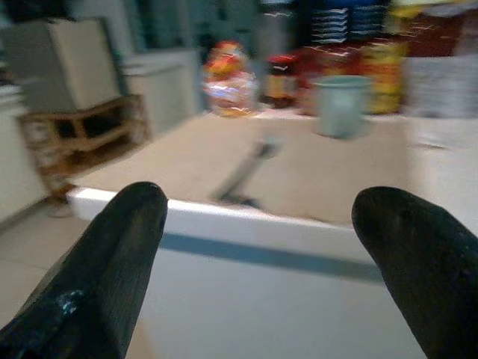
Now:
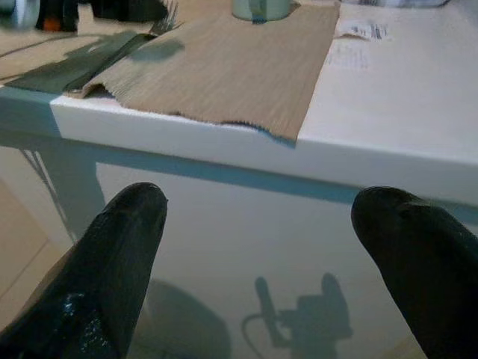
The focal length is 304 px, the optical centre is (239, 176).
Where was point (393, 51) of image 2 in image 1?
[469, 155]
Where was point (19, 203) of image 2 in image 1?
hidden
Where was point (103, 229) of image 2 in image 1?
on the gripper
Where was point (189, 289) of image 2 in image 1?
out of view
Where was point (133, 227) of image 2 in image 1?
on the gripper
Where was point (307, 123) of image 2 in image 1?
hidden
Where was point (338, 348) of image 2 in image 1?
out of view
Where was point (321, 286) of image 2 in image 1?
out of view
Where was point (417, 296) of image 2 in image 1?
on the gripper
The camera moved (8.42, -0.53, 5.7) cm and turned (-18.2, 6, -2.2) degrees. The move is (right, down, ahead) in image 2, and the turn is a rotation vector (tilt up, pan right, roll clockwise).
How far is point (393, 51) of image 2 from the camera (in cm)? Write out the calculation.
Same point in image 1: (469, 155)
Lens distortion: small
Without the rotation = (469, 155) rotated by (18.2, -6, 2.2) degrees = (438, 66)
Disparity in x = 438 - 393 = 45 px
Pixels from centre = 438 - 239 = 199 px
Depth = (focal length * move right - pixels from centre * move ahead) / disparity = (304 * 8.42 - 199 * 5.7) / 45 = (2559.68 - 1134.3) / 45 = 1425.38 / 45 = 31.7 cm
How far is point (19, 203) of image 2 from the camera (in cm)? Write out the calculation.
Same point in image 1: hidden, so can't triangulate
Depth: about 39.4 cm
